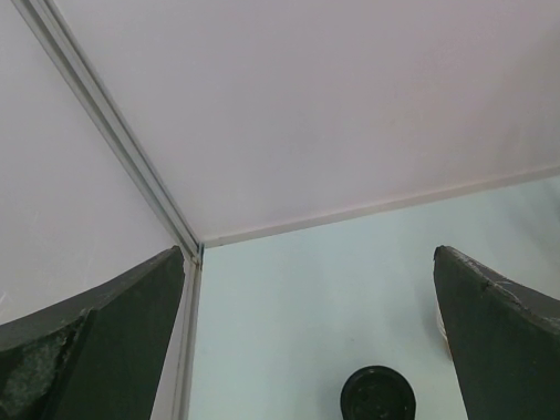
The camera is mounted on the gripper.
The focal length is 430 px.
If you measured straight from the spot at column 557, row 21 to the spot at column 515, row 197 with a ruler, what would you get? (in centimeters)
about 30.3 cm

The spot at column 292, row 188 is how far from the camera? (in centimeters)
about 80.7 cm

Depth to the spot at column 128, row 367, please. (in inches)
about 4.3 in

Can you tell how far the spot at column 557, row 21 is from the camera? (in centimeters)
about 58.5 cm

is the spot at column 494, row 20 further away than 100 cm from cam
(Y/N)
N

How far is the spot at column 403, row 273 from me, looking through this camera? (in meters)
about 0.710 m

